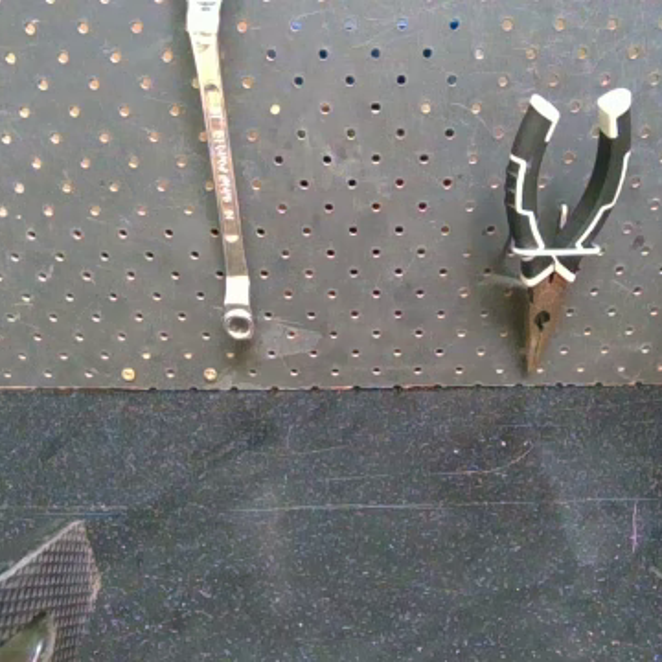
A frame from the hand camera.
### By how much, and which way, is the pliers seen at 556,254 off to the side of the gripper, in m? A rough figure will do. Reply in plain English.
The lateral offset of the pliers seen at 556,254 from the gripper fingertips is 0.08 metres right.

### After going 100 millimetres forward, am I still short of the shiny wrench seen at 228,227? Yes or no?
Yes.

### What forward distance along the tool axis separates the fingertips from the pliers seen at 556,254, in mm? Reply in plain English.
Looking down the gripper's axis, the fingertips are behind the pliers seen at 556,254 by 223 millimetres.

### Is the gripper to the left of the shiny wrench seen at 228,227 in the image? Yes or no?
No.

